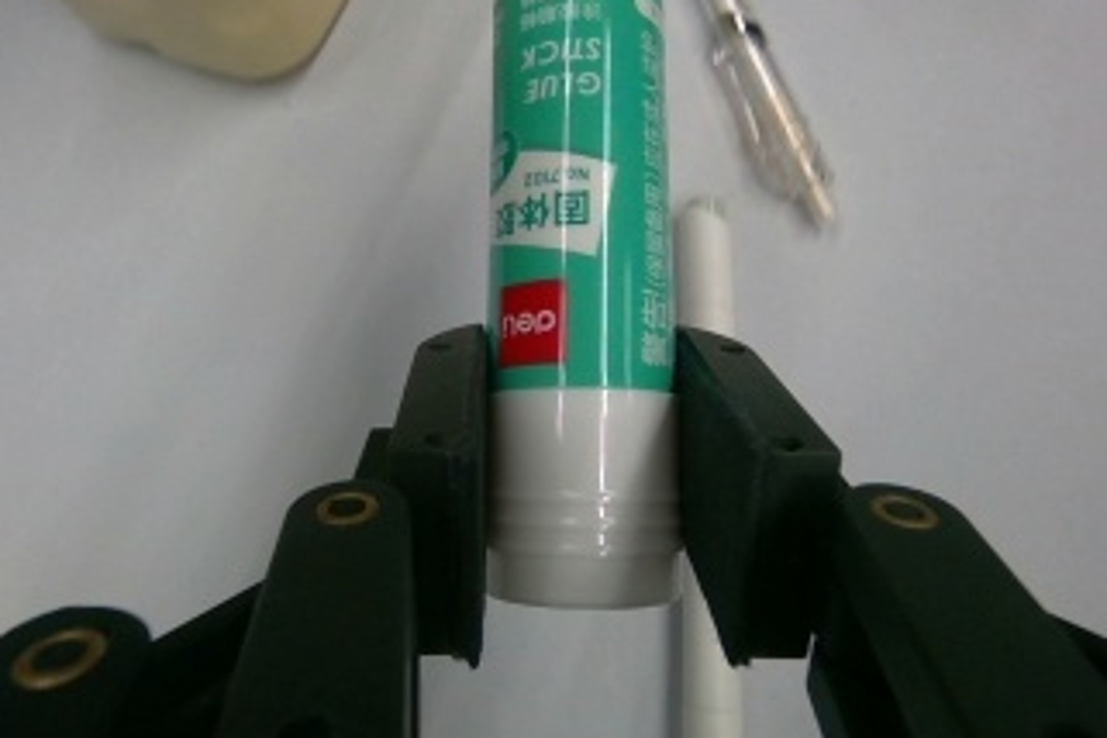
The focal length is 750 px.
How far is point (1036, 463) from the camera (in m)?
0.182
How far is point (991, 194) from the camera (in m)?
0.199
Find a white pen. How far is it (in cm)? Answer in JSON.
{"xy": [794, 177], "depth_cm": 19.6}
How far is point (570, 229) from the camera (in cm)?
8.3
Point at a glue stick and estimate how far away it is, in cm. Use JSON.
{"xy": [581, 512], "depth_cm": 7.9}
